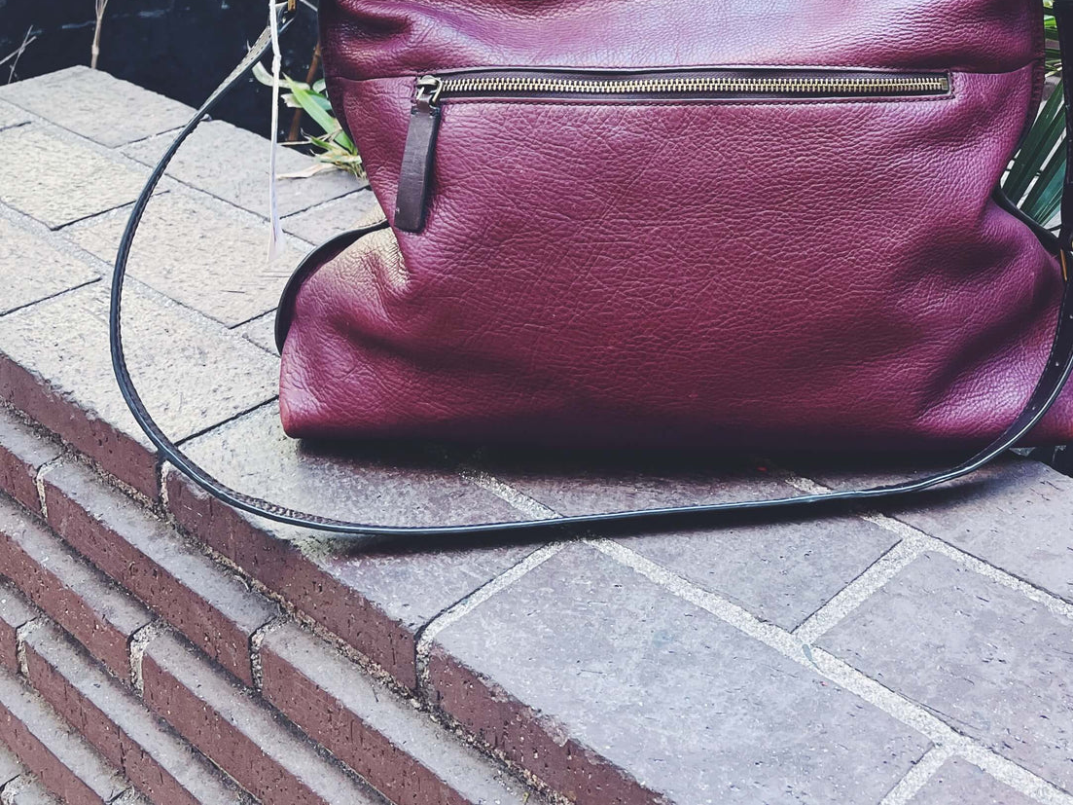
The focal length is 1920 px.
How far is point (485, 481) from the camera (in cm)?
91.3
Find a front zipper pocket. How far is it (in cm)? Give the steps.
Position in the image: (630, 94)
Endpoints: (410, 128), (945, 74)
Size in the image = sqrt((945 - 410)**2 + (128 - 74)**2) = 538 px
Actual size ~ 24.6 cm
Depth = focal length * actual size / size in the image = 1920 * 24.6 / 538 = 87.8 cm
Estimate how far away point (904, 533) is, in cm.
88.6
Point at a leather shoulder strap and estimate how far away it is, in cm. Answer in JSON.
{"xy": [1042, 397], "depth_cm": 90.2}
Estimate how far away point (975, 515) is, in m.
0.899
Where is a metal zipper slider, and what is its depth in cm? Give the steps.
Position in the image: (417, 156)
Endpoints: (407, 231), (431, 76)
Size in the image = sqrt((431 - 407)**2 + (231 - 76)**2) = 157 px
Actual size ~ 7.2 cm
Depth = focal length * actual size / size in the image = 1920 * 7.2 / 157 = 88.1 cm
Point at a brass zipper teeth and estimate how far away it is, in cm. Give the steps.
Position in the image: (689, 84)
Endpoints: (418, 84), (947, 84)
Size in the image = 947 - 418 = 529 px
Actual size ~ 24.1 cm
Depth = focal length * actual size / size in the image = 1920 * 24.1 / 529 = 87.5 cm
